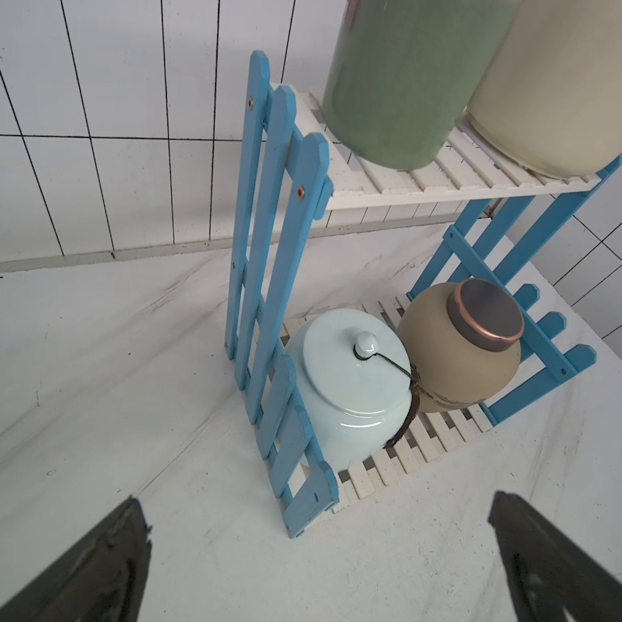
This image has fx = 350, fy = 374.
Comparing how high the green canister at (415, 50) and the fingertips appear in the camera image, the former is higher.
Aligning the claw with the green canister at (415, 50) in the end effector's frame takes 47 mm to the right and 116 mm up.
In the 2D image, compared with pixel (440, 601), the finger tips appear higher.
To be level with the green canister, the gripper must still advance 128 mm.
